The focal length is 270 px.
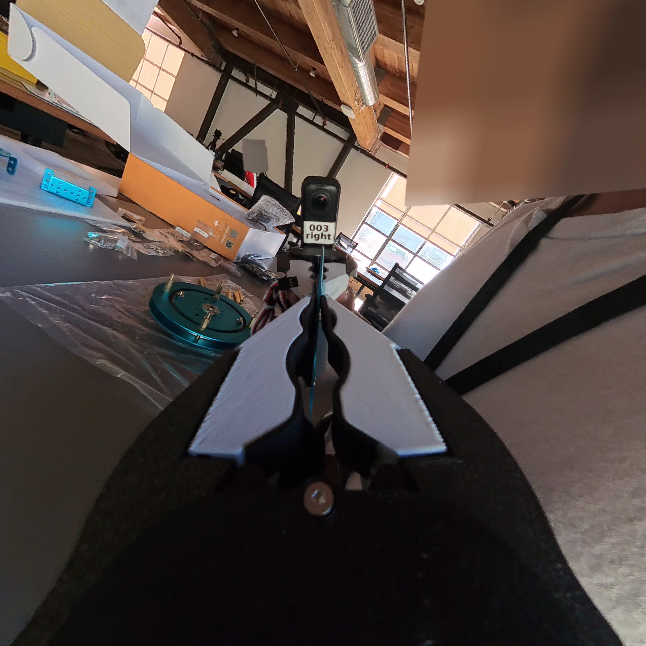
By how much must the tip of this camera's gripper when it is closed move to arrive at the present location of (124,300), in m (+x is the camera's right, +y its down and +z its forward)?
(-0.211, -0.009, 0.136)

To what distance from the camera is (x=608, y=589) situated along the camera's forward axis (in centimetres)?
9.2

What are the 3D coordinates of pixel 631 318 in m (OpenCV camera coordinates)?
(0.160, -0.003, 0.141)

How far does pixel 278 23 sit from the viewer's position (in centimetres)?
440.2

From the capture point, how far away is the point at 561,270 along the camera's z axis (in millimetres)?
215

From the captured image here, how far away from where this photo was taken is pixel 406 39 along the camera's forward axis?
9.187 ft

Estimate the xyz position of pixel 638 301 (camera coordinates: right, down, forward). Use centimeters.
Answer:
(16.9, -1.2, 14.5)

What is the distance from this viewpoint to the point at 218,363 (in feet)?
0.29

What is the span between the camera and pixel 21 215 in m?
0.31

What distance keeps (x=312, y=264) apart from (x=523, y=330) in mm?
194

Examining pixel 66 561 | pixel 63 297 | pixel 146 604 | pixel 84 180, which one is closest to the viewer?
pixel 146 604

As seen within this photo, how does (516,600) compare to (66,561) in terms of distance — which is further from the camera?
(66,561)

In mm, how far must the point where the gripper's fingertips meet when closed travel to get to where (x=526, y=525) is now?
121

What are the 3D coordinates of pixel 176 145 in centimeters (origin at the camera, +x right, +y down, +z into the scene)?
(-45.9, -55.5, 84.9)

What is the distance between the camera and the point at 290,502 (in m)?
0.05

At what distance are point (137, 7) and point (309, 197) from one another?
136.0 cm

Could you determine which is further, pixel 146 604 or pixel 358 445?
pixel 358 445

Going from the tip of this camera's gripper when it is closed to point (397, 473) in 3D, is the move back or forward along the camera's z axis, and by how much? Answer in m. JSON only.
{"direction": "back", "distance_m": 0.093}

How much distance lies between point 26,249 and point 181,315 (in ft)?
0.54

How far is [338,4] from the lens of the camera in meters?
2.73

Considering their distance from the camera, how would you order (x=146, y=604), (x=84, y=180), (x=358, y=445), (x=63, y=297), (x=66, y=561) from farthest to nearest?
(x=84, y=180) → (x=63, y=297) → (x=66, y=561) → (x=358, y=445) → (x=146, y=604)

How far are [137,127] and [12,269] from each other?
2.627 ft

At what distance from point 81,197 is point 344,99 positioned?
5.33 m

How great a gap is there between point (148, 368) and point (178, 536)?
22.1 centimetres

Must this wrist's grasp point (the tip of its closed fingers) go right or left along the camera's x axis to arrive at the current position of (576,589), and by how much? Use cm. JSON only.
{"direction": "right", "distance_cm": 4.1}

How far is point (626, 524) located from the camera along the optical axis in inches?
3.67

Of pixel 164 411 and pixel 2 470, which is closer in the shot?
pixel 164 411
